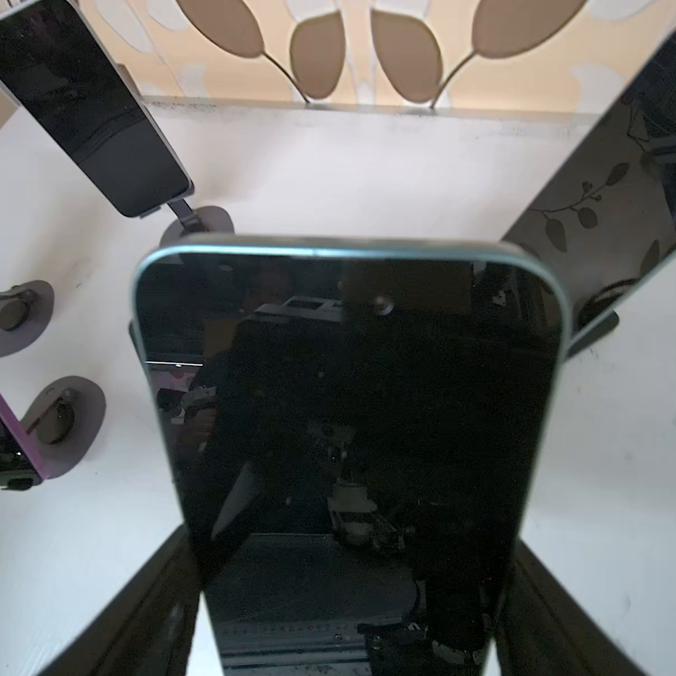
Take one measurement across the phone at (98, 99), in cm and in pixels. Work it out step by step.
Physical size ≈ 7.0 cm
Opposite edges: (49, 133), (125, 81)
Size in the image = sqrt((125 - 49)^2 + (133 - 81)^2) = 92 px
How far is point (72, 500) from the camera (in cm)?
30.7
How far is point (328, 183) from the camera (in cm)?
40.3
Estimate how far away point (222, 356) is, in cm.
6.6
